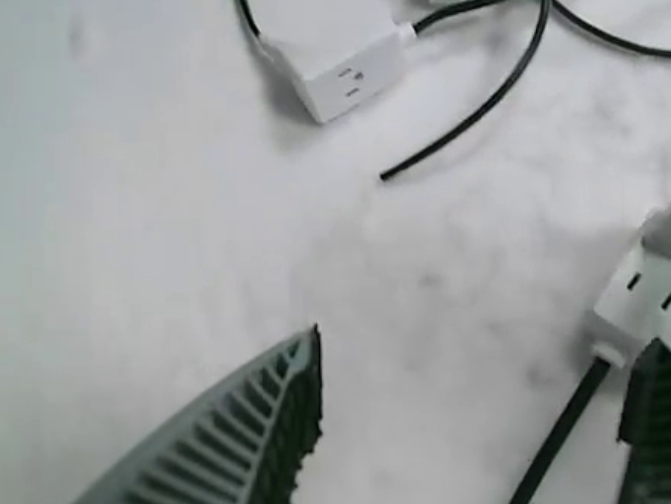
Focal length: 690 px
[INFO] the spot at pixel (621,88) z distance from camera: 248 mm.
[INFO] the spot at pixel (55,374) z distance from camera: 257 mm.
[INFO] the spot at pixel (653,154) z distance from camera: 238 mm.
